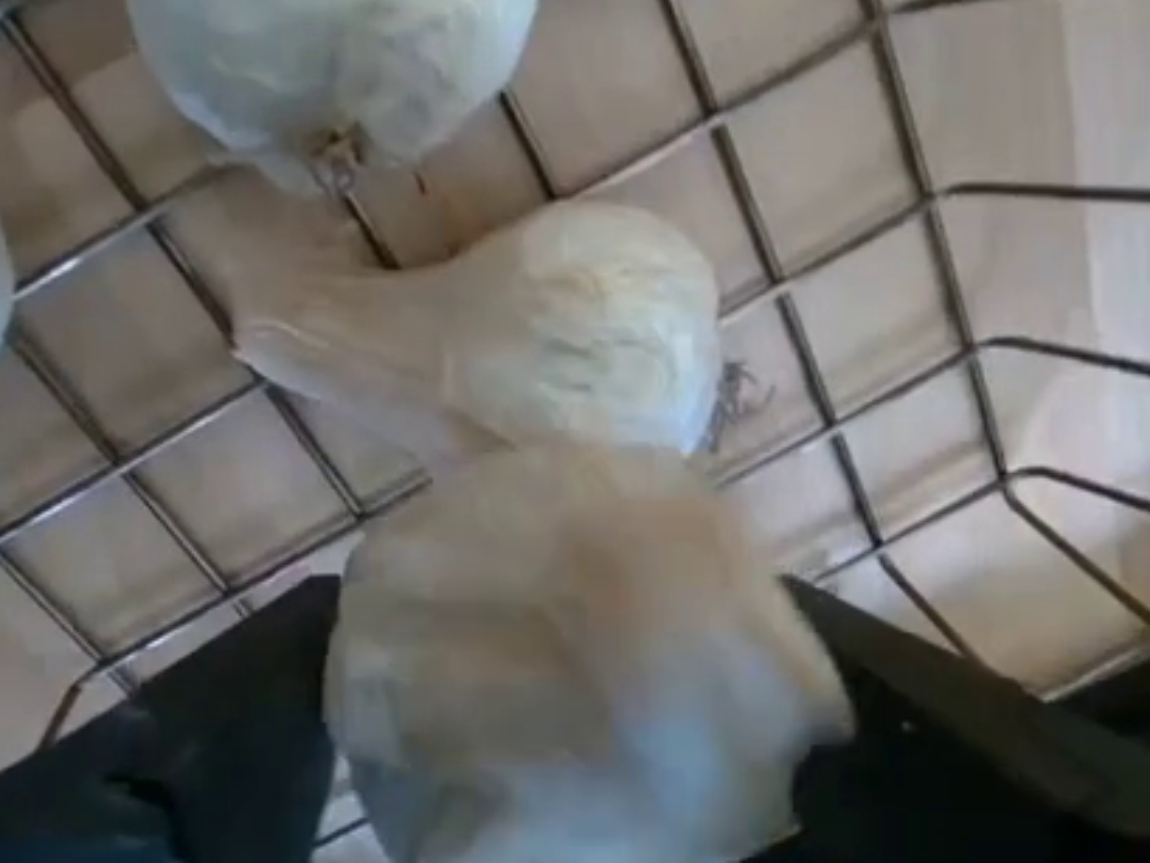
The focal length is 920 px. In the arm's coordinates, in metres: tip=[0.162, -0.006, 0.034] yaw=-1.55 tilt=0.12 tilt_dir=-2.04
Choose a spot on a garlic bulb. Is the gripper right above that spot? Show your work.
Garlic bulb: pixel (586, 698)
Where the gripper would land: (562, 615)
Error right in the image ≈ -0.003 m
Error up in the image ≈ 0.007 m, ignoring height (the point only appears below the landing spot because of the viewpoint)
Image right, in the arm's axes = (cos(yaw), sin(yaw)) = (cos(-1.55), sin(-1.55)) = (0.021, -1.000)
Image up, in the arm's axes = (-sin(yaw), cos(yaw)) = (1.000, 0.021)
Move = error right × image right + error up × image up = -0.003 × (0.021, -1.000) + 0.007 × (1.000, 0.021) = (0.007, 0.003) m
Target = tip + move = (0.162, -0.006) + (0.007, 0.003) = (0.169, -0.003) m
Length of the move = √(0.007² + 0.003²) = 0.008 m
Lined up (within 0.02 m)? 0.008 < 0.02, so yes
